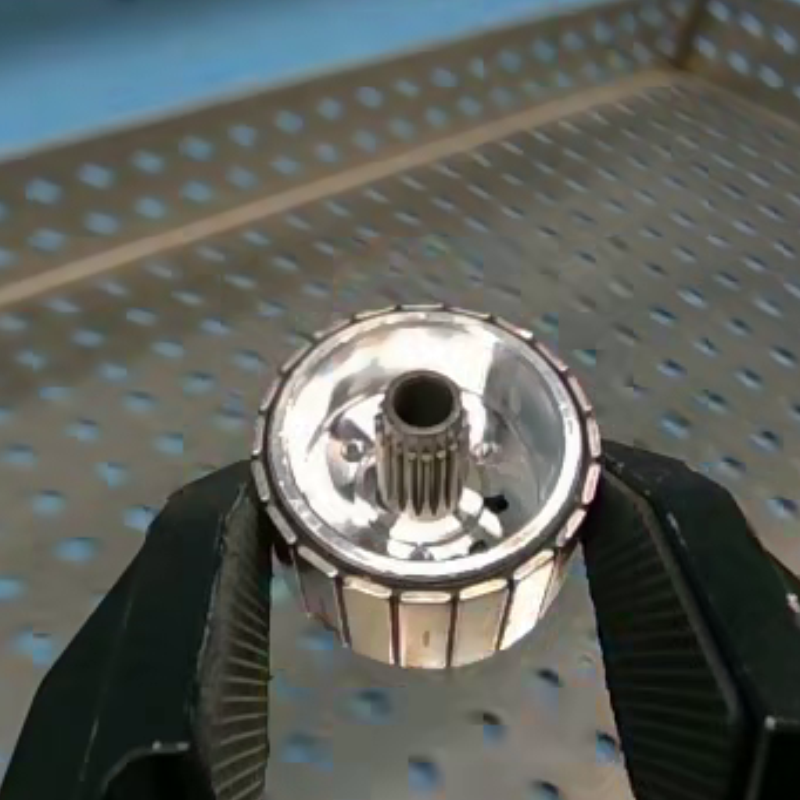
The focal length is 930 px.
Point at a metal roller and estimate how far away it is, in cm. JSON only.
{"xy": [421, 489], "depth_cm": 9.5}
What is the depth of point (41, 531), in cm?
19.8
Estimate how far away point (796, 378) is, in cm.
24.7
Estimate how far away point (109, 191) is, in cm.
25.3
